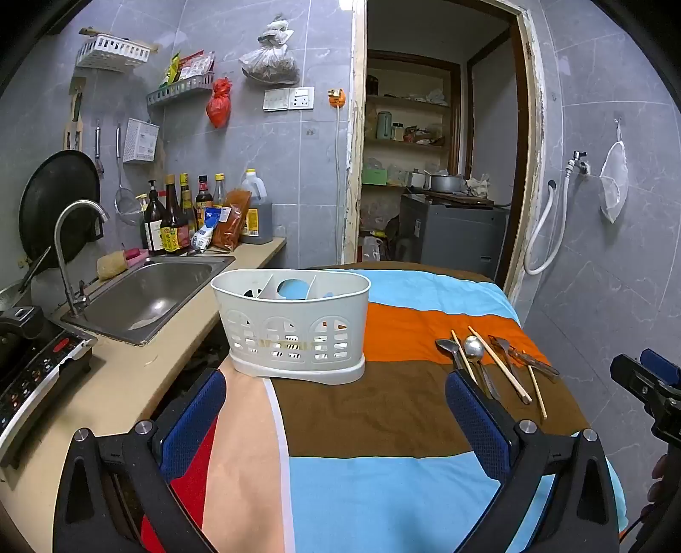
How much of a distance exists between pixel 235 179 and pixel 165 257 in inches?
14.48

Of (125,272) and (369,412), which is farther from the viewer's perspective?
(125,272)

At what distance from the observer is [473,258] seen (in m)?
1.285

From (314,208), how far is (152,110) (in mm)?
795

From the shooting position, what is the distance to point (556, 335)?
2.463 feet

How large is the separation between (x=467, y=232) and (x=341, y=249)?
0.741 metres

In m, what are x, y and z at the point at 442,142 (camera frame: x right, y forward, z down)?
(0.890, 1.801, -1.294)

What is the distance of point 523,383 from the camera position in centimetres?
30.2

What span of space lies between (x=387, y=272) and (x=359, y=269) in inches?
2.69

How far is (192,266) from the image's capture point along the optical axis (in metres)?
0.695

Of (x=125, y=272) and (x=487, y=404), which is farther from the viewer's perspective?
(x=125, y=272)

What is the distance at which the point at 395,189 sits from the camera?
6.421ft

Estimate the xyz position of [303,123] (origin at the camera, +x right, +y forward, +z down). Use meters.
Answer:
(-0.110, 0.731, -0.574)

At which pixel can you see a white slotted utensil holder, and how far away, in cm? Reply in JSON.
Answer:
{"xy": [292, 323], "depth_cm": 27.8}

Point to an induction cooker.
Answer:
[38,366]

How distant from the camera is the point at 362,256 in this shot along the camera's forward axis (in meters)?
1.810

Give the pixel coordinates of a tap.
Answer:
(59, 244)

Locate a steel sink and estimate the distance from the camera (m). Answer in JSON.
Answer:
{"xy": [149, 293], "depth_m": 0.692}

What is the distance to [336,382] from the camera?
0.323 meters

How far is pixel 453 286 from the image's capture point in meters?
0.568

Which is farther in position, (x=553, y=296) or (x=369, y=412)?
(x=553, y=296)
